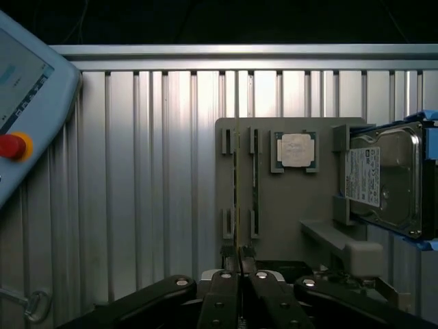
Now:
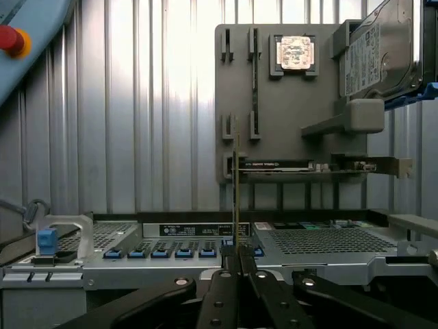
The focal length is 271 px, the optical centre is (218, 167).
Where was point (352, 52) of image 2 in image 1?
[353, 158]
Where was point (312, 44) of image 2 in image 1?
[312, 141]
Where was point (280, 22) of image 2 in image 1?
[280, 113]
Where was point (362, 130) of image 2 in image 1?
[360, 276]
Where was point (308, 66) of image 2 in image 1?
[308, 164]
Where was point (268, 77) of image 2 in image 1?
[269, 172]
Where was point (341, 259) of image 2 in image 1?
out of view
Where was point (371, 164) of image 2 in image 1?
[371, 280]
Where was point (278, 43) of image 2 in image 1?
[279, 140]
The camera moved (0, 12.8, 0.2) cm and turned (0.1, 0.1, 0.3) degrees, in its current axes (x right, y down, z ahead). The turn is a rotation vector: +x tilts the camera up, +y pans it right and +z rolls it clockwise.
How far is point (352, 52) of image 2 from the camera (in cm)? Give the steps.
Same point in image 1: (353, 158)
Lens distortion: small
Corrected for the turn = (353, 158) rotated by (-0.1, -0.1, -0.3) degrees = (352, 158)
Parallax in y = 158 − 52 = 106 px
Pixels from centre = 158 − 167 = -9 px
Depth = (focal length × move down − pixels from centre × move ahead) / parallax = (271 × 12.8 − (-9) × 0.2) / 106 = (3468.8 − (-1.8)) / 106 = 3470.6 / 106 = 32.7 cm
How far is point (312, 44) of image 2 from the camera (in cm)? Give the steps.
Same point in image 1: (312, 141)
Lens distortion: small
Corrected for the turn = (312, 141) rotated by (-0.1, -0.1, -0.3) degrees = (311, 141)
Parallax in y = 141 − 44 = 97 px
Pixels from centre = 141 − 167 = -26 px
Depth = (focal length × move down − pixels from centre × move ahead) / parallax = (271 × 12.8 − (-26) × 0.2) / 97 = (3468.8 − (-5.2)) / 97 = 3474 / 97 = 35.8 cm
